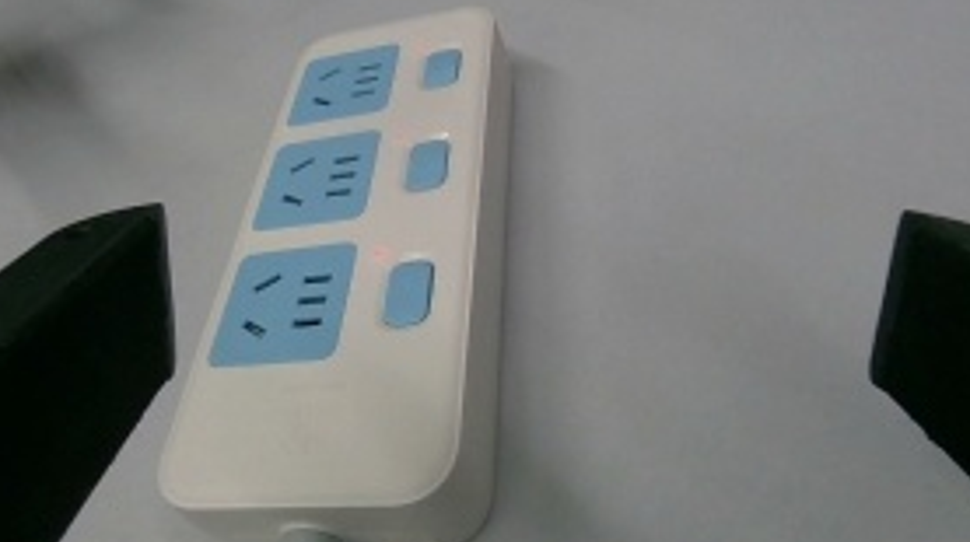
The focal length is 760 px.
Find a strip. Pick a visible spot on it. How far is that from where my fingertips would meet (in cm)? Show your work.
Where the fingertips would meet: at (503, 218), depth ≈ 11.2 cm
Strip: at (358, 264), depth ≈ 19.2 cm
Ahead = object depth - fingertip depth = 19.2 - 11.2 = 8.0 cm
Right of the fingertips ≈ -3.0 cm
Down from the fingertips ≈ 1.6 cm
Distance = √(ahead² + right² + down²) = √(8.0² + (-3.0)² + 1.6²) = 8.7 cm
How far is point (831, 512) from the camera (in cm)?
14.9
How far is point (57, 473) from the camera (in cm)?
7.1
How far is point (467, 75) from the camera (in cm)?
23.2
